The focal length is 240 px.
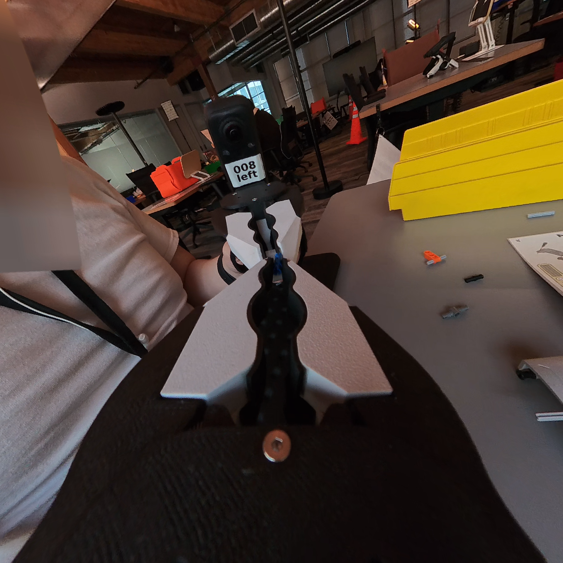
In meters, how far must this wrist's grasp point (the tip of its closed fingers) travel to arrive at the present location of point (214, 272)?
0.306

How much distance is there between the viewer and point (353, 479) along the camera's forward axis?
0.045 m

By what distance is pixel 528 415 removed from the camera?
156 millimetres

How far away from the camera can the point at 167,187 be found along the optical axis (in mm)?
2646

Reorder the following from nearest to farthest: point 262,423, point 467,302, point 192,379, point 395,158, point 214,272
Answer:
point 192,379
point 262,423
point 467,302
point 214,272
point 395,158

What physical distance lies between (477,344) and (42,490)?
39.0 centimetres

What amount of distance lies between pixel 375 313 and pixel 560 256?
0.186m

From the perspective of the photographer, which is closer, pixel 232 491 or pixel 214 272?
pixel 232 491

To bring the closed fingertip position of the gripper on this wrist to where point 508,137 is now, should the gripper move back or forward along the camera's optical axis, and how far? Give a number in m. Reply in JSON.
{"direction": "forward", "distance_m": 0.127}

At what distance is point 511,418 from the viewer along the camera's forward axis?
158 millimetres

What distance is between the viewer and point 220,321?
0.290 feet

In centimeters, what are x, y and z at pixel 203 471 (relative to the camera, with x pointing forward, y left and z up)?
(4.6, 1.5, -3.7)

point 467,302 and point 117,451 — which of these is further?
point 467,302

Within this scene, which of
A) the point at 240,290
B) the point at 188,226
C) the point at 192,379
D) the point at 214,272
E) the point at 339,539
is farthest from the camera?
the point at 188,226

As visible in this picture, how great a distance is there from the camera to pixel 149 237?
40.0 cm

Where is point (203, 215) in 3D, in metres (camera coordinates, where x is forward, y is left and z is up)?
(4.188, 1.375, 1.172)

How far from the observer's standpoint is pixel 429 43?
6.501 ft

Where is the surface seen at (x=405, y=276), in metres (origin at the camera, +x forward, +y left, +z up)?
(0.300, -0.158, 0.007)

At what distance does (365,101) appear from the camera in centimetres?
155.6

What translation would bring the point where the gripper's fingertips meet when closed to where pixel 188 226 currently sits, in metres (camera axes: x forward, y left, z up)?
(3.551, 1.454, 0.854)

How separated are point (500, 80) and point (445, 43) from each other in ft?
1.215

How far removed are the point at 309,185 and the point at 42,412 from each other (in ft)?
12.323

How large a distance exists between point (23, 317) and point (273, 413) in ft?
0.768

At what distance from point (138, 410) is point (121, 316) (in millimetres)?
252

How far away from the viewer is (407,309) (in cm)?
25.9

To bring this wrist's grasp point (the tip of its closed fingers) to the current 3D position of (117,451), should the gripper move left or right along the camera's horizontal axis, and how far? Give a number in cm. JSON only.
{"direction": "left", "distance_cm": 3.5}
